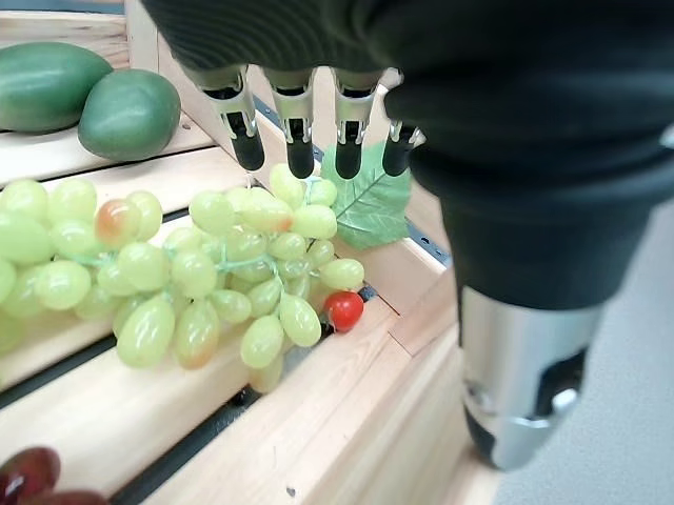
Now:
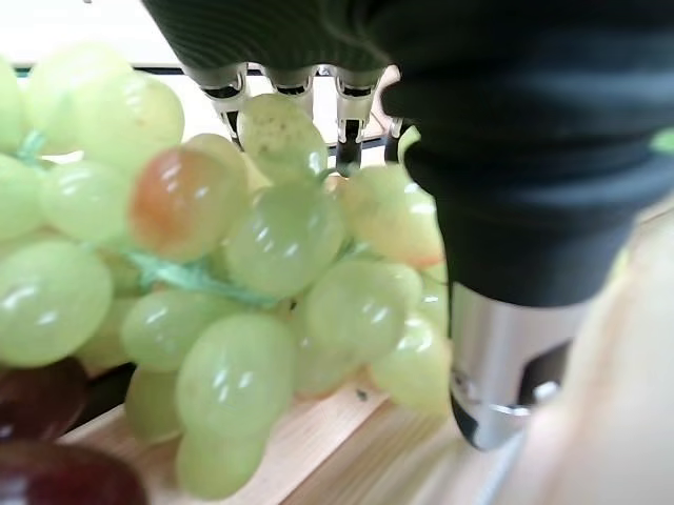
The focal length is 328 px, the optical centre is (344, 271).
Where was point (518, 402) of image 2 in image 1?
on the gripper
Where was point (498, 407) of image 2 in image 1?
on the gripper
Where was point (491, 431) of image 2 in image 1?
on the gripper
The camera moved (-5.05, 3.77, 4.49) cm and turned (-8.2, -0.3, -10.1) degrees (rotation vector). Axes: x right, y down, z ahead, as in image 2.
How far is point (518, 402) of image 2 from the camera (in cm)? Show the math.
In image 1: it moves with the camera, so can't triangulate
Depth by eye ≈ 7.6 cm
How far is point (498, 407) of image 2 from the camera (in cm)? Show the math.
In image 1: it moves with the camera, so can't triangulate
Depth by eye ≈ 7.8 cm
